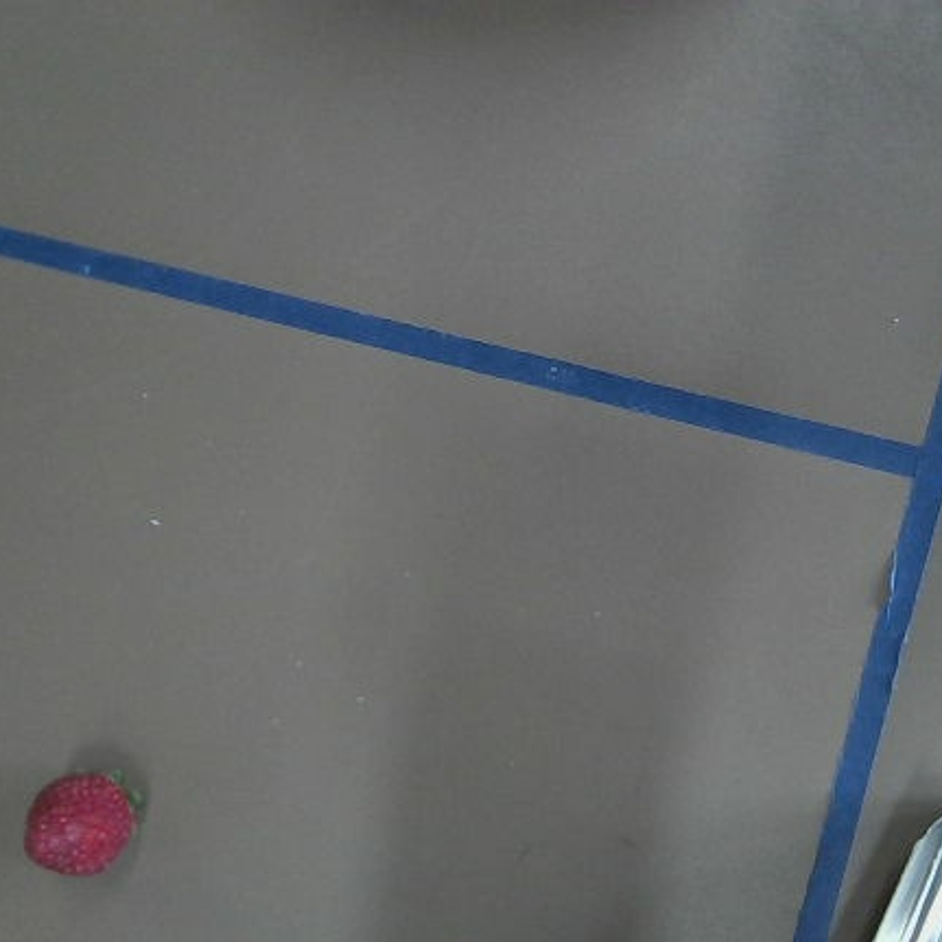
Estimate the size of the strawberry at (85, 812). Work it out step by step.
Physical span ≈ 3.2 cm
Edges: (85, 772), (85, 875)
Span in pixels = 875 - 772 = 103 px
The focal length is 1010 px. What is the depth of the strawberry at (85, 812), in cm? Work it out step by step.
Depth = focal length * physical span / span in pixels = 1010 * 3.2 / 103 = 31.4 cm
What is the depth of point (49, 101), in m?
0.341
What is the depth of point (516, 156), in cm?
32.4
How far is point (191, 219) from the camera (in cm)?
33.5
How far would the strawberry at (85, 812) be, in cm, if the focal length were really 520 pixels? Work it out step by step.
Depth = focal length * physical span / span in pixels = 520 * 3.2 / 103 = 16.2 cm
